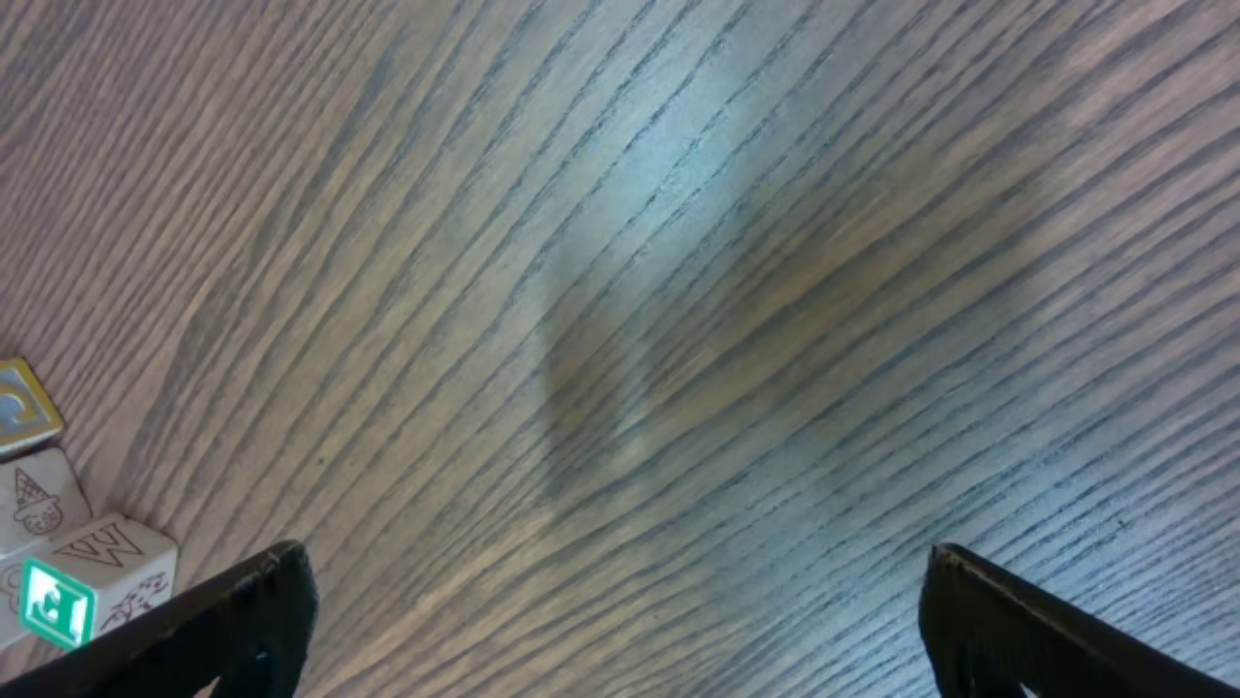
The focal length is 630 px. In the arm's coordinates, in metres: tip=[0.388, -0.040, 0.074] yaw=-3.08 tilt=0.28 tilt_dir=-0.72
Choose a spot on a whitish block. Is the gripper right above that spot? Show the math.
Whitish block: at (45, 510)
Spot straight below the gripper: (677, 404)
Gap right in the picture ≈ -0.228 m
Gap up in the picture ≈ -0.055 m
Picture right, in the arm's axes = (cos(yaw), sin(yaw)) = (cos(-3.08), sin(-3.08)) = (-0.998, -0.062)
Picture up, in the arm's axes = (-sin(yaw), cos(yaw)) = (0.062, -0.998)
Move = gap right × picture right + gap up × picture up = -0.228 × (-0.998, -0.062) + (-0.055) × (0.062, -0.998) = (0.224, 0.069) m
Goal = tip + move = (0.388, -0.040) + (0.224, 0.069) = (0.612, 0.029) m
Length of the move = √(0.224² + 0.069²) = 0.234 m
Lined up (within 0.02 m)? 0.234 ≥ 0.02, so no
